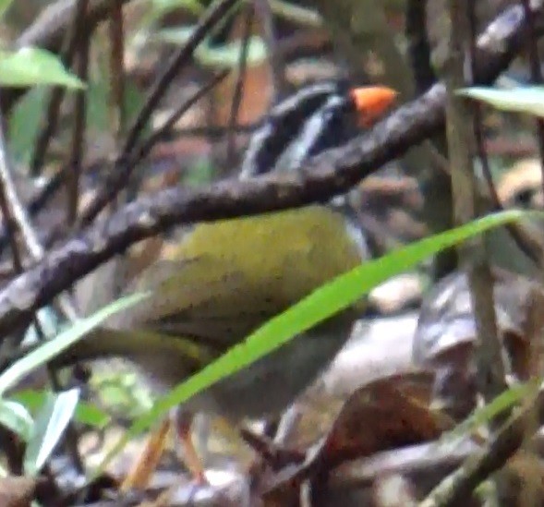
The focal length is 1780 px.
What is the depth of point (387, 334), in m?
0.75
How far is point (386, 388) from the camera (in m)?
0.52
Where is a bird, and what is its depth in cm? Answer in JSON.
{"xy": [246, 283], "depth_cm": 63.7}
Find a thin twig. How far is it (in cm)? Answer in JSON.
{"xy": [78, 138], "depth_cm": 63.2}
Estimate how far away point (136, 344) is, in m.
0.53
